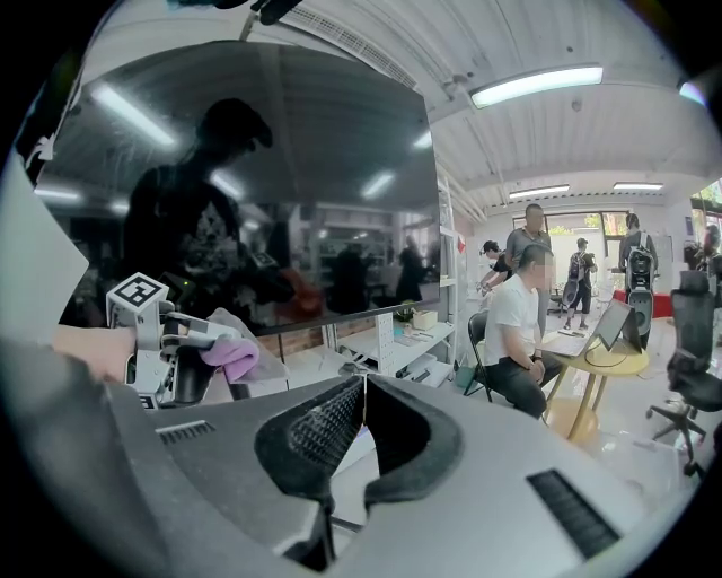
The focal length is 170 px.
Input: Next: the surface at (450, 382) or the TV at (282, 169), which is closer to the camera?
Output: The TV at (282, 169).
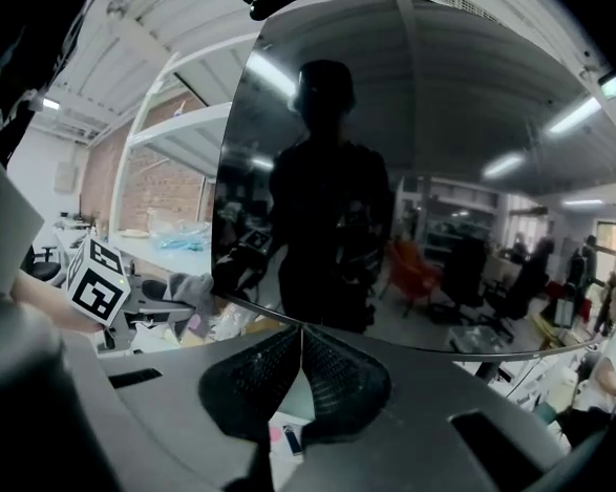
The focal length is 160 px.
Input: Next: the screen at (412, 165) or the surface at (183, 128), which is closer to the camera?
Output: The screen at (412, 165).
